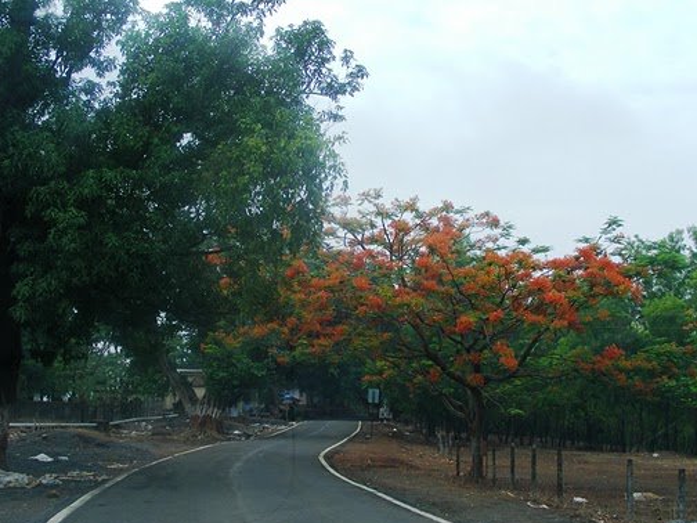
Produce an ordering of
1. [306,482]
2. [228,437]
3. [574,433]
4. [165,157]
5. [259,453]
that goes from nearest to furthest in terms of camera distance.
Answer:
[165,157], [306,482], [259,453], [228,437], [574,433]

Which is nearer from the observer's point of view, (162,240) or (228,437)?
(162,240)

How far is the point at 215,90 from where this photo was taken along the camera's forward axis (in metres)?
18.8

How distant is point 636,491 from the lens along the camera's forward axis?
947 inches

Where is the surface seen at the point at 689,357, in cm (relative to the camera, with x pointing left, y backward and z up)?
(-1131, -3036, -319)

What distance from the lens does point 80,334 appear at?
758 inches

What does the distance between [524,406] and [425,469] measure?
1496 centimetres

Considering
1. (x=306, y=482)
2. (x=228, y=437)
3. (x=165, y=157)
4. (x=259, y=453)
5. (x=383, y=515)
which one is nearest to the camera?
(x=383, y=515)

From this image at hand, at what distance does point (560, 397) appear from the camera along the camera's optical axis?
3888 centimetres

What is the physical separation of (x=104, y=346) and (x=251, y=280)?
50164 millimetres

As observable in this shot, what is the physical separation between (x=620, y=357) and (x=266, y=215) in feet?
33.7

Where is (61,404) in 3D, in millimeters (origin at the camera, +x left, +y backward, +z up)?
(16556, -52589, -8256)

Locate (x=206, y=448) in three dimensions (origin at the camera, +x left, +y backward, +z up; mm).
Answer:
(6028, -38807, -7965)

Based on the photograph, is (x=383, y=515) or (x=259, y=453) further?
(x=259, y=453)

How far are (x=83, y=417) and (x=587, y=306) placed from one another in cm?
3953

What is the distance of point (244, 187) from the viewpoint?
16963 millimetres

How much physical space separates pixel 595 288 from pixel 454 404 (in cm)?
711

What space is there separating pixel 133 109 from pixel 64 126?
1738 mm

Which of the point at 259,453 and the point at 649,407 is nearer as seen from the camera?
the point at 259,453

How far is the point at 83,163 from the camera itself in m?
17.6

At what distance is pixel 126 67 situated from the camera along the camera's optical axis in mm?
18662

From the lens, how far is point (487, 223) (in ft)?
81.2

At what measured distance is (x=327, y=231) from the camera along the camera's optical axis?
26225 millimetres
